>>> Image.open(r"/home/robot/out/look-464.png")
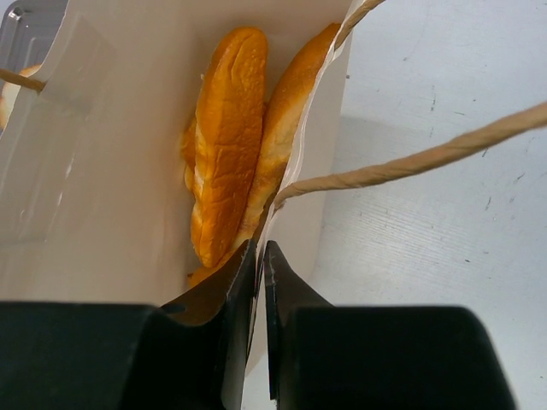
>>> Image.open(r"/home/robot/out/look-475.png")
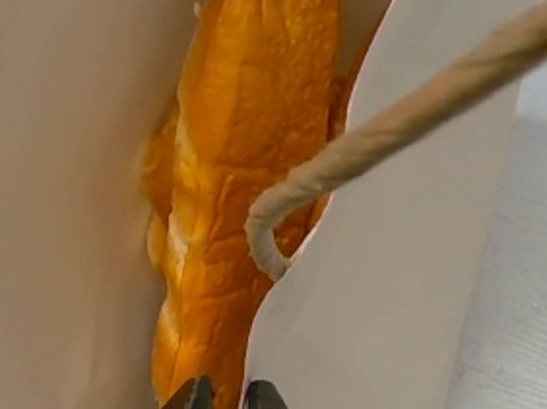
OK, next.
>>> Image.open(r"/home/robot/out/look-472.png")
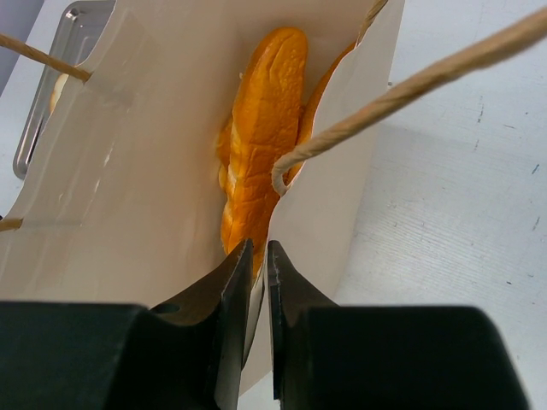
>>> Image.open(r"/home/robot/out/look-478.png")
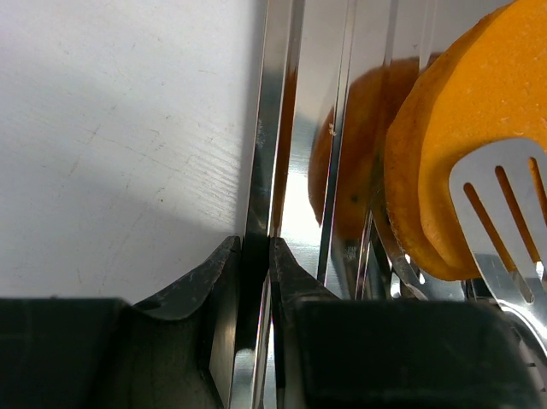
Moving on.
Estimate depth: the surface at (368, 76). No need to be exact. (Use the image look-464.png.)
About 43 centimeters.
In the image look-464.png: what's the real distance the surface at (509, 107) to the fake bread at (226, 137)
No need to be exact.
I'd say 34 centimeters.
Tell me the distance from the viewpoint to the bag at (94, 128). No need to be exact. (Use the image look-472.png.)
17 centimeters.
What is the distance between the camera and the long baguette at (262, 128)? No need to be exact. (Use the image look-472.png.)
I'd say 25 centimeters.
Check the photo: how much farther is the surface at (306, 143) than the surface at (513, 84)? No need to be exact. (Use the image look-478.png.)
3 centimeters more distance.
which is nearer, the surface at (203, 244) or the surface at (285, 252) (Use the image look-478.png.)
The surface at (285, 252) sits closer.
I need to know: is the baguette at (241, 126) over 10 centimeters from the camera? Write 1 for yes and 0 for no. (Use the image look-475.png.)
1
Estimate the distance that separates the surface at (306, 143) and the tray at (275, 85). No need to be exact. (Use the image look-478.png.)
Approximately 3 centimeters.
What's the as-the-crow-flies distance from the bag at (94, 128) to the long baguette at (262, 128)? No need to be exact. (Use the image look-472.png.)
The distance is about 12 centimeters.
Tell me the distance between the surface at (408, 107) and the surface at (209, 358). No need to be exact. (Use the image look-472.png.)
approx 42 centimeters
